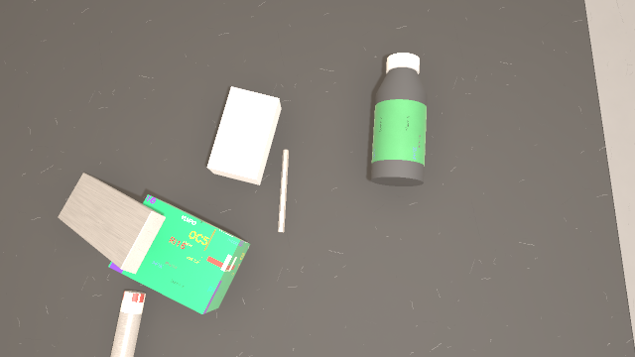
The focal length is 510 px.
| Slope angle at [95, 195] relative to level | 41 deg |
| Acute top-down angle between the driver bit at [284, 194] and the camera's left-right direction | 87 deg |
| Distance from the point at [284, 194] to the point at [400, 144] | 11.5 cm |
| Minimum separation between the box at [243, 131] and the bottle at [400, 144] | 8.7 cm |
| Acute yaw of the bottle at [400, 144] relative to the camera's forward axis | 3 deg |
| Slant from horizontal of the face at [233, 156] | 0 deg |
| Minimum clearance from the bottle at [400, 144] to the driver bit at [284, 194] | 7.8 cm |
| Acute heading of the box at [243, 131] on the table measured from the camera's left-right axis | 76 deg |
